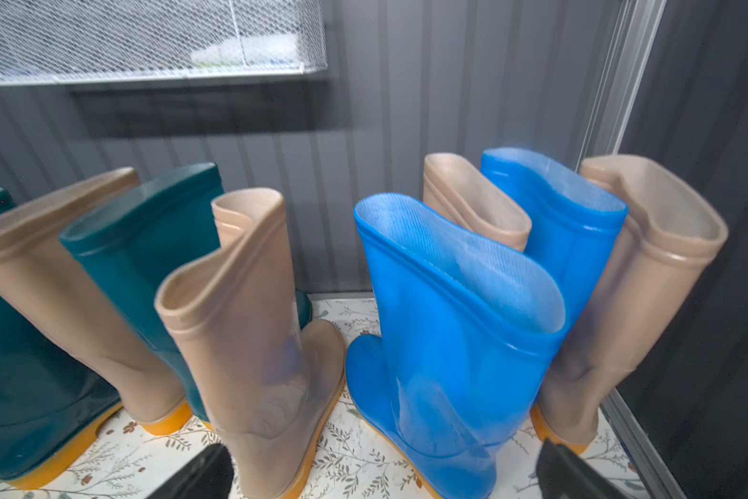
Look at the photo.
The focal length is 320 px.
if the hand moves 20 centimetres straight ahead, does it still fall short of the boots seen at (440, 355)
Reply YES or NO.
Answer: NO
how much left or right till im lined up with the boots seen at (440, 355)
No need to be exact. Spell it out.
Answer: right three centimetres
